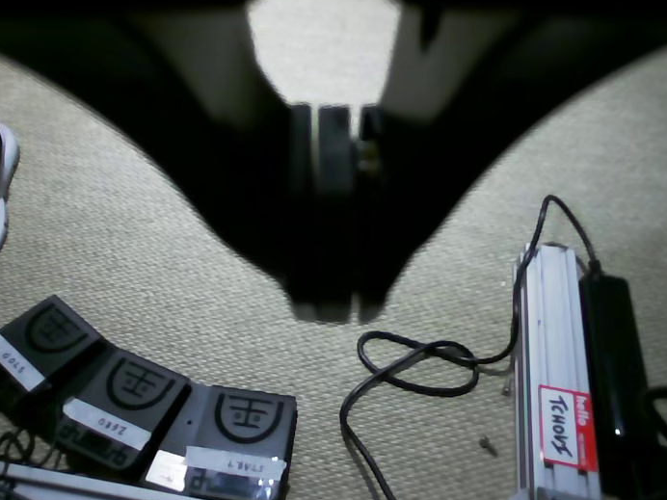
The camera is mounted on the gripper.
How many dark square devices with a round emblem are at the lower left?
Three
Which is the far one, the spot at pixel (443, 404) or the spot located at (2, 223)?
The spot located at (2, 223).
Which one is deeper in the image, the spot at pixel (398, 360) or the spot at pixel (572, 236)?
The spot at pixel (572, 236).
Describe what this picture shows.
Dark gripper fingers reach down over a beige woven surface, with a row of labelled dark devices at the lower left and a silver metal bar, a black box and a looping black cable at the right.
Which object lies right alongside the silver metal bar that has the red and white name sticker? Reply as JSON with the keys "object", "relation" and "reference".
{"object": "black elongated box with a cable", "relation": "next to", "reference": "silver metal bar with the red and white sticker"}
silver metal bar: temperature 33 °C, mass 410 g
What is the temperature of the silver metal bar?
33 °C
Find the depth of the spot at pixel (246, 355).
60.3 cm.
